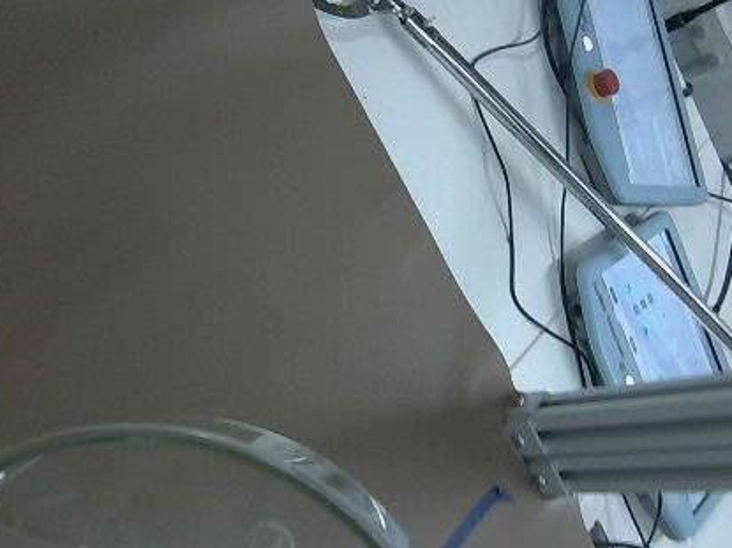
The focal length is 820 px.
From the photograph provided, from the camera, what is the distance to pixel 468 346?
0.54 m

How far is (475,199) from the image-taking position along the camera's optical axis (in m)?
0.71

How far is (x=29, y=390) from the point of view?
0.35 meters

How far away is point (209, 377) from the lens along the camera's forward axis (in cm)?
40.9

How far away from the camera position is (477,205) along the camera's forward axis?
0.71 metres

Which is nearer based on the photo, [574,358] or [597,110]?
[574,358]

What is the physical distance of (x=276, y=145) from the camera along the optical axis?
18.46 inches

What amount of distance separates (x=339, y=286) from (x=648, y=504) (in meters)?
0.43

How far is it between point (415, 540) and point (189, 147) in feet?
0.83

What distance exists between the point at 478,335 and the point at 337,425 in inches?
5.46

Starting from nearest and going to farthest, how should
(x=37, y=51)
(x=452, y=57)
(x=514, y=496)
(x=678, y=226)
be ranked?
(x=37, y=51) → (x=514, y=496) → (x=452, y=57) → (x=678, y=226)

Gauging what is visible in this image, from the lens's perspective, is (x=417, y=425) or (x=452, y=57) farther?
(x=452, y=57)

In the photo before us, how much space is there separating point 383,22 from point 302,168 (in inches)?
10.24

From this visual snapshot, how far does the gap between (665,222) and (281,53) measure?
56.3 cm

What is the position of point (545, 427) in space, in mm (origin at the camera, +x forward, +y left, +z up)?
(520, -115, -98)

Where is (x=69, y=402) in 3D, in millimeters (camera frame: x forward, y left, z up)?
(361, 128, -56)

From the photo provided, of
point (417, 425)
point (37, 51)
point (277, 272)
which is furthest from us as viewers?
point (417, 425)

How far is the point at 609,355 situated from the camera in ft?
2.50

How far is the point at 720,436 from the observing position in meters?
0.43

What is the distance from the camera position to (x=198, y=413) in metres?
0.40

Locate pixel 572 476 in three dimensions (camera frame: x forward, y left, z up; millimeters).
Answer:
(514, -130, -128)
